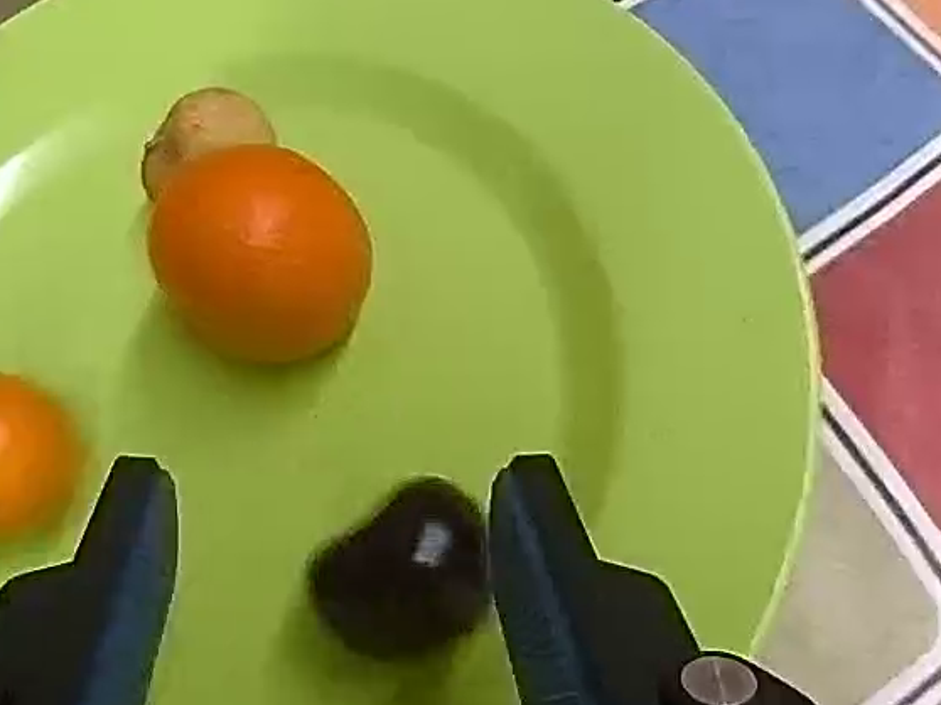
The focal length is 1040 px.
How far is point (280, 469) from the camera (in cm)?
18.4
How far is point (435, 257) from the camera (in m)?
0.20
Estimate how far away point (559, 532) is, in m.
0.10
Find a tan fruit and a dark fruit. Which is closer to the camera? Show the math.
Tan fruit: pixel (218, 118), depth ≈ 20.1 cm
Dark fruit: pixel (397, 584), depth ≈ 14.5 cm
Depths: 14.5 < 20.1
Answer: dark fruit
